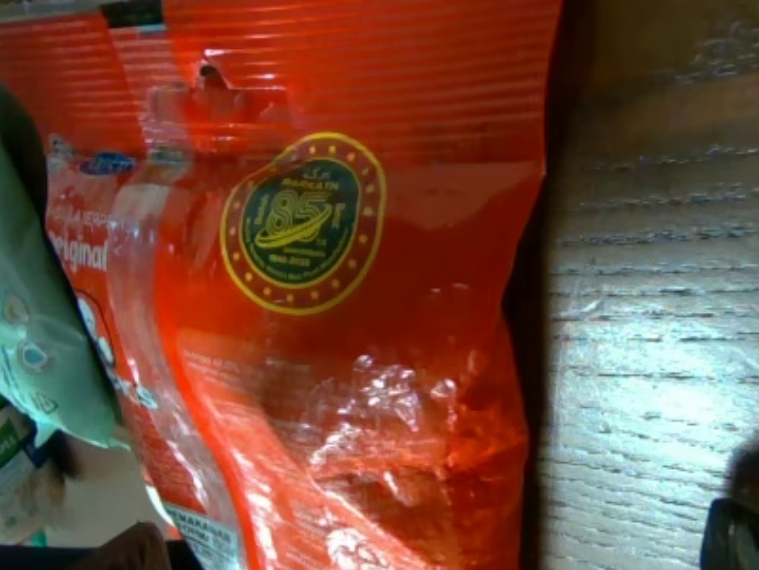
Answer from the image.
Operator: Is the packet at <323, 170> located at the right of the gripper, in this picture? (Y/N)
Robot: N
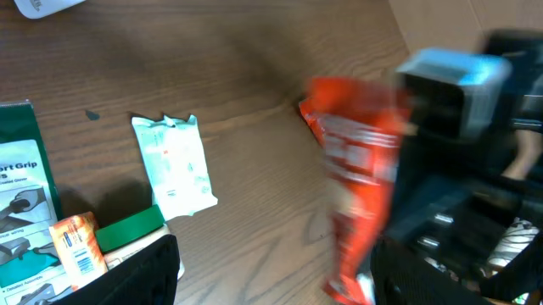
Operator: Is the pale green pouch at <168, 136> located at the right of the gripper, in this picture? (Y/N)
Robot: N
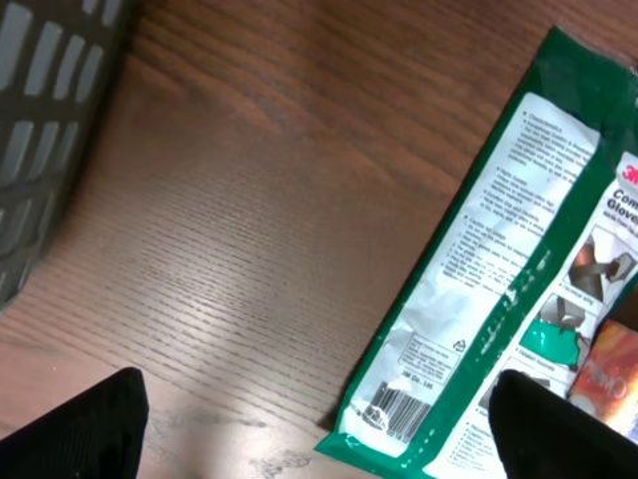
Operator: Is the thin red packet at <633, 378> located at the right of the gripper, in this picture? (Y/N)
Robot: Y
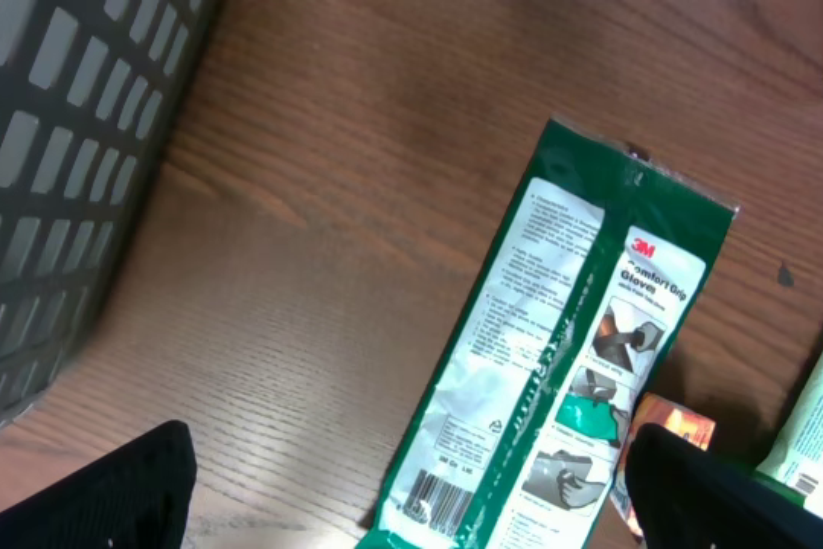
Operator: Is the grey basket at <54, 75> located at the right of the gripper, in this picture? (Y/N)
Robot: N
